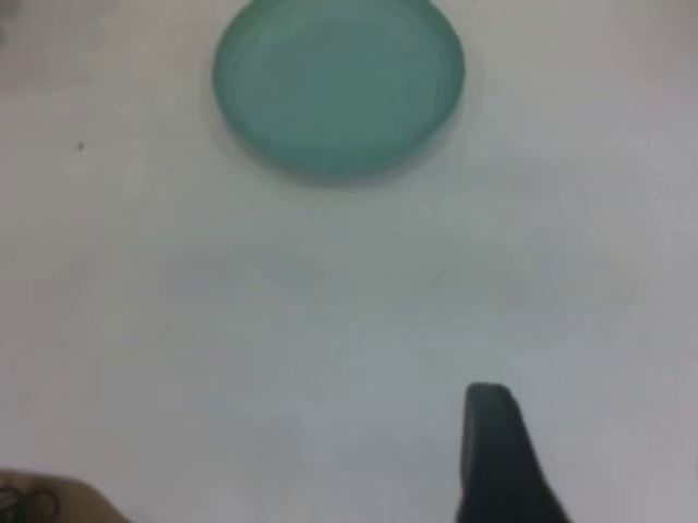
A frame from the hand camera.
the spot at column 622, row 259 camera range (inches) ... 19
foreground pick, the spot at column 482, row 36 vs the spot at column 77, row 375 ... spot at column 77, row 375
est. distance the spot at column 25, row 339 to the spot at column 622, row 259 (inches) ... 17
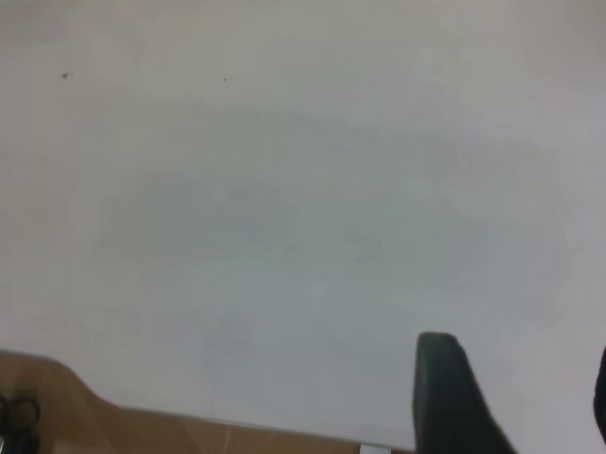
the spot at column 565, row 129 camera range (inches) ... 19
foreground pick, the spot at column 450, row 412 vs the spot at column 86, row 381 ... spot at column 450, row 412
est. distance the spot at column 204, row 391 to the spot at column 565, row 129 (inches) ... 14
